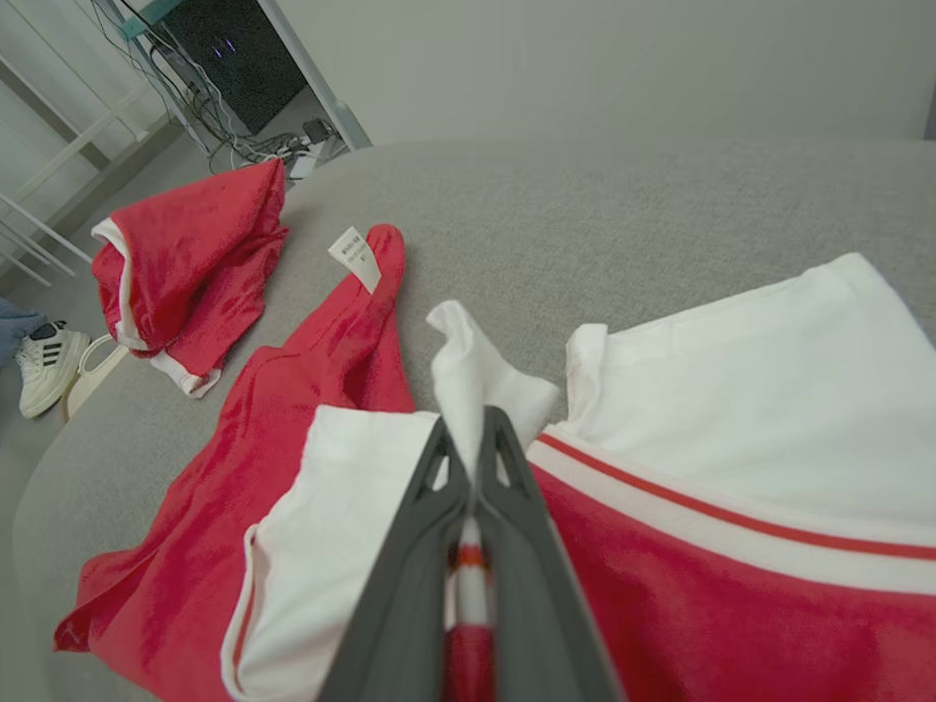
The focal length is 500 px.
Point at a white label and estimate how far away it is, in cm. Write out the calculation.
Location: (352, 251)
Edges: (340, 238), (379, 278)
Apparent size = sqrt((379 - 340)**2 + (278 - 238)**2) = 56 px
True size ~ 3.2 cm
Depth = focal length * true size / apparent size = 500 * 3.2 / 56 = 28.6 cm
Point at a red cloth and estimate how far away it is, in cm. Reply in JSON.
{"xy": [160, 587], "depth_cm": 22.1}
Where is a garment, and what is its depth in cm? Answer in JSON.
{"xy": [186, 259], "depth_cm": 33.6}
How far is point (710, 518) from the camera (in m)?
0.154
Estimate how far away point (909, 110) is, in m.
0.436
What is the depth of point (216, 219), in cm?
36.5
